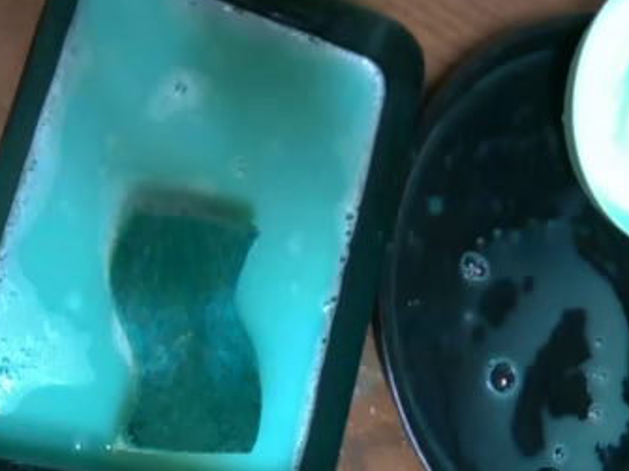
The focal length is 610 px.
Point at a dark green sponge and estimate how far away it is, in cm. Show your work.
Pixel: (188, 233)
Edges: (181, 191), (187, 450)
Span in pixels = √((187 - 181)² + (450 - 191)²) = 259 px
True span ≈ 12.9 cm
Depth = focal length × true span / span in pixels = 610 × 12.9 / 259 = 30.4 cm
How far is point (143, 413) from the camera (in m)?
0.29
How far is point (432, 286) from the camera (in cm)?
35.5
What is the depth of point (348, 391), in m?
0.33
